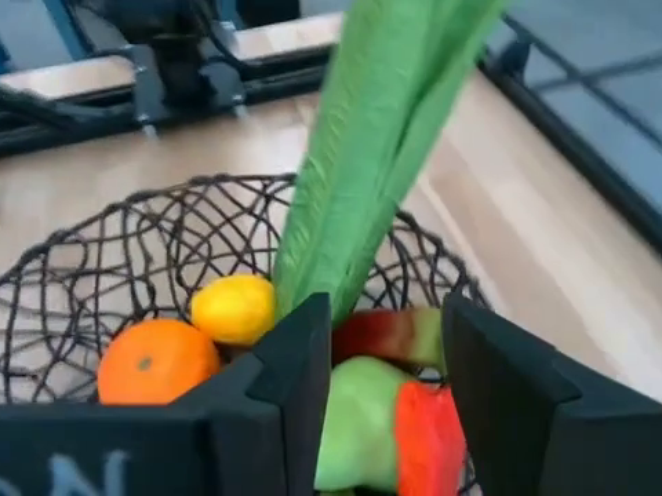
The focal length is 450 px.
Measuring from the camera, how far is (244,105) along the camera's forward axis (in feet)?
1.81

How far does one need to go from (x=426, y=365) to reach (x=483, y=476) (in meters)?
0.17

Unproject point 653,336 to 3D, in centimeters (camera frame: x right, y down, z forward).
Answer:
(24.6, 6.8, 33.4)

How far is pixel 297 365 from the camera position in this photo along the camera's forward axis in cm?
7.2

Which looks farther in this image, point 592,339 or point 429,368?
point 592,339

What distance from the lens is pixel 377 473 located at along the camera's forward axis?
228 mm

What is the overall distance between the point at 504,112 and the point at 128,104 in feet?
1.46

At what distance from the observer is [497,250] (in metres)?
0.40

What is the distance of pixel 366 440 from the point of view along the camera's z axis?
22.8 centimetres

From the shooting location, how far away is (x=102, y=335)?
0.34m

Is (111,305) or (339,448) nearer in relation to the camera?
(339,448)

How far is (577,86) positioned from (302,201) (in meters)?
2.14

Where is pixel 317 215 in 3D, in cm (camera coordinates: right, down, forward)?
(-0.8, -1.9, 26.4)

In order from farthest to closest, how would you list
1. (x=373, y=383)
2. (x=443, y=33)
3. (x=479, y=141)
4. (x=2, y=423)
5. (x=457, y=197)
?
(x=479, y=141) → (x=457, y=197) → (x=373, y=383) → (x=443, y=33) → (x=2, y=423)

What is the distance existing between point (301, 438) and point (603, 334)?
1.123ft

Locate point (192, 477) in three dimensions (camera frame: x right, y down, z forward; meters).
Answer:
(-0.012, 0.020, 0.039)

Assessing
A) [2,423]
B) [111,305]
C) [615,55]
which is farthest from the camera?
[615,55]

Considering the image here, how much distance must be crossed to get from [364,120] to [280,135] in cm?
30.1

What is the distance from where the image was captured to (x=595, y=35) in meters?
2.24

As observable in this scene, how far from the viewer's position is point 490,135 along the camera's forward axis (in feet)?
1.64

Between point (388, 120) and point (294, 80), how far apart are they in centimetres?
36.5

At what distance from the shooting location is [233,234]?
1.390 ft
